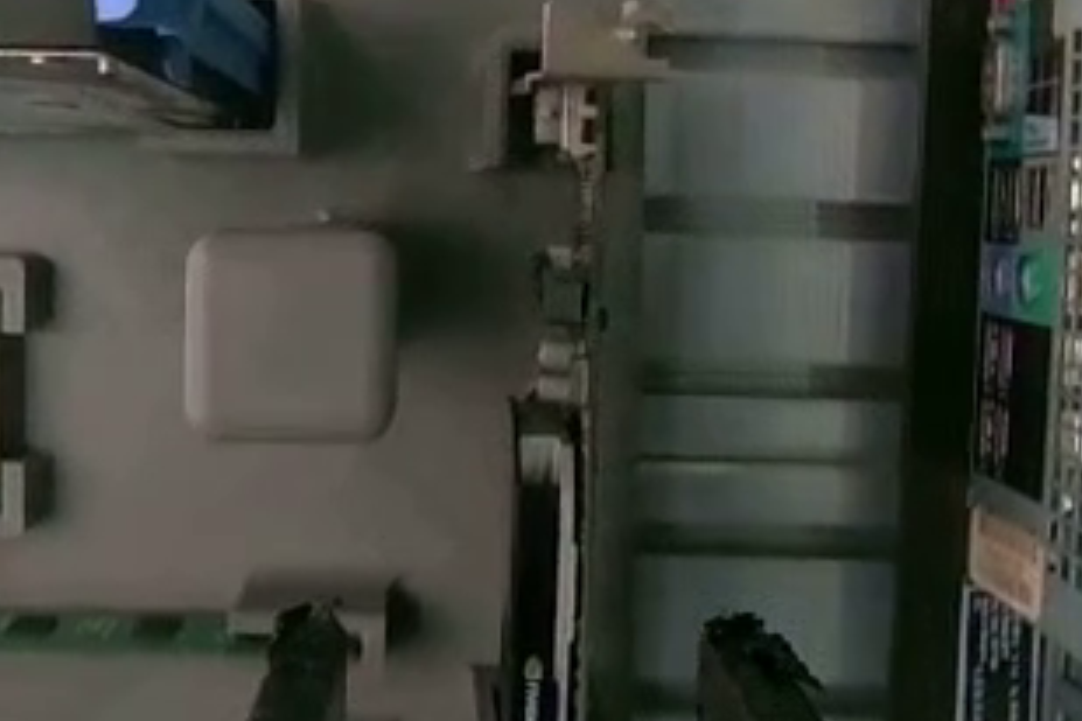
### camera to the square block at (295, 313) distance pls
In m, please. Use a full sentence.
The depth of the square block at (295, 313) is 0.190 m.

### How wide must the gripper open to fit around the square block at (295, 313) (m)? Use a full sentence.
The physical width of the square block at (295, 313) comes out to 0.029 m.

